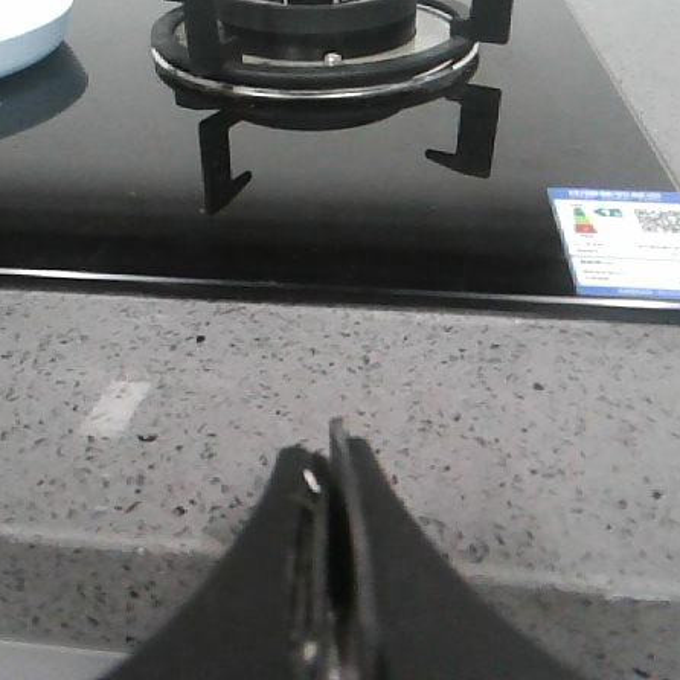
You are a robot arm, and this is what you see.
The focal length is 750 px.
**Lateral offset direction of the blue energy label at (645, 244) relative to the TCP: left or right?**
Right

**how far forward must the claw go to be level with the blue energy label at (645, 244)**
Roughly 0.130 metres

